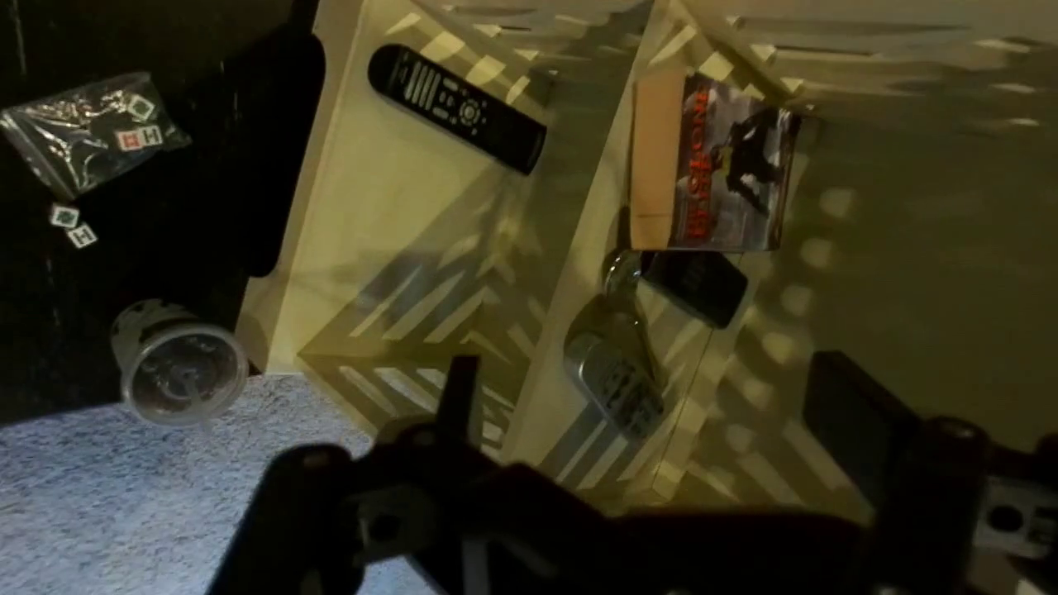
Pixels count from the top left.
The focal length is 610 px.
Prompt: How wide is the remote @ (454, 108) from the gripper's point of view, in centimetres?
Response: 5.3

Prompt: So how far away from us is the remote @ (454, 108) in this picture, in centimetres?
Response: 62.2

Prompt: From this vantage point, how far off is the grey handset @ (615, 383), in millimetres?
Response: 437

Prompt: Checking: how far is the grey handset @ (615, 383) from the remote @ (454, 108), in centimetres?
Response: 34.7

